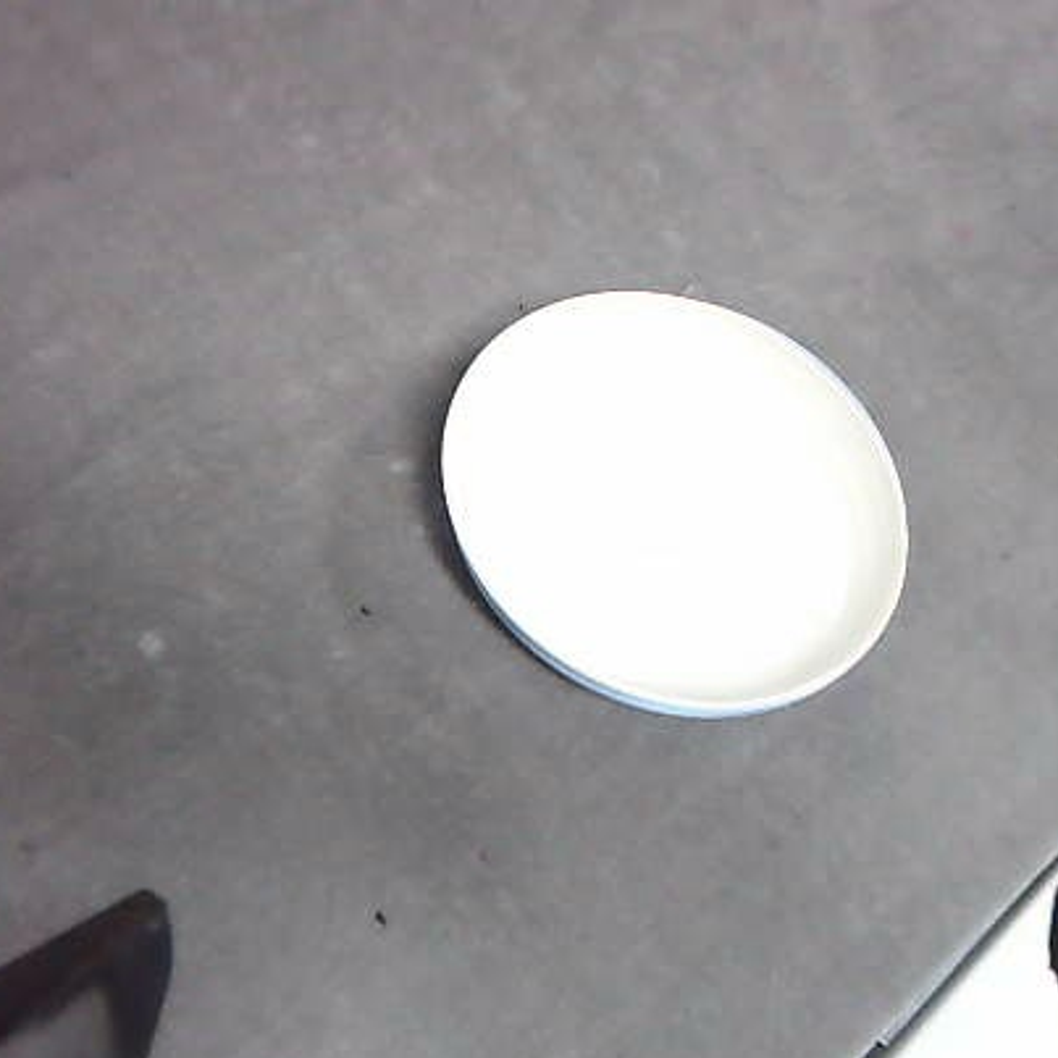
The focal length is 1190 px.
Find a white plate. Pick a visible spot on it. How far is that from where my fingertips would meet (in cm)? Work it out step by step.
Where the fingertips would meet: pixel (625, 917), depth ≈ 12.3 cm
White plate: pixel (676, 497), depth ≈ 51.7 cm
Forward = object depth − fingertip depth = 51.7 − 12.3 = 39.4 cm
Right of the fingertips ≈ 2.5 cm
Down from the fingertips ≈ -8.8 cm
Total distance = √(forward² + right² + down²) = √(39.4² + 2.5² + (-8.8)²) = 40.4 cm
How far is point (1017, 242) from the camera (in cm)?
63.5
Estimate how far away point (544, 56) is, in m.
0.615
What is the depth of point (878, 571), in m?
0.510
